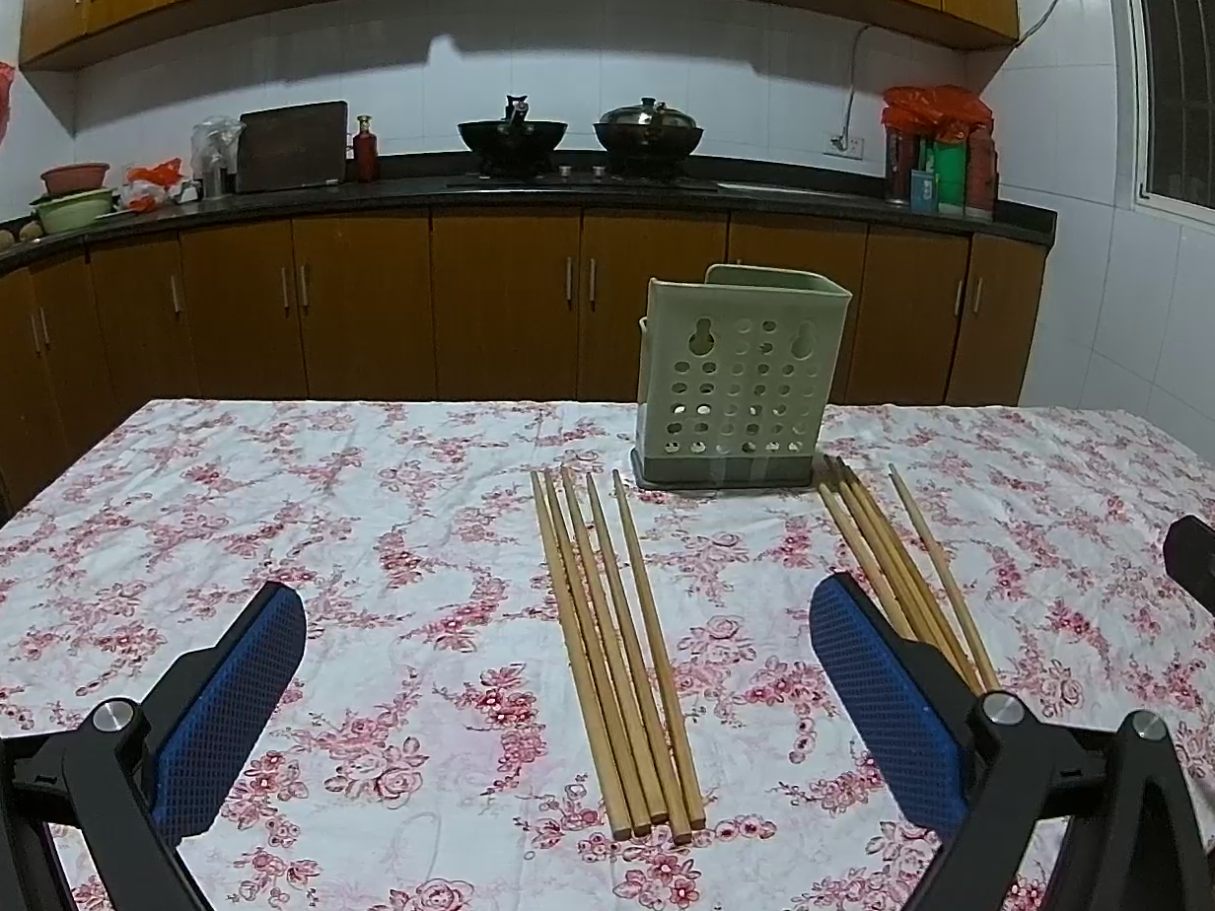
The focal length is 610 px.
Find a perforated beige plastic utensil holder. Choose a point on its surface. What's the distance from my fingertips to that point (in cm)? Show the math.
Where the fingertips would meet: at (557, 567), depth ≈ 13.1 cm
Perforated beige plastic utensil holder: at (738, 349), depth ≈ 37.5 cm
Ahead = object depth − fingertip depth = 37.5 − 13.1 = 24.4 cm
Right of the fingertips ≈ 11.4 cm
Down from the fingertips ≈ -7.2 cm
Distance = √(ahead² + right² + down²) = √(24.4² + 11.4² + (-7.2)²) = 27.9 cm
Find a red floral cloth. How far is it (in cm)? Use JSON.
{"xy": [414, 816], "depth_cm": 18.5}
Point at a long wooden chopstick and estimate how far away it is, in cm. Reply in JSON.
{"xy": [617, 811], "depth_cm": 19.0}
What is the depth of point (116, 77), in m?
1.708
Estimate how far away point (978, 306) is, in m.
1.562
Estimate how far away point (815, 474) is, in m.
0.433
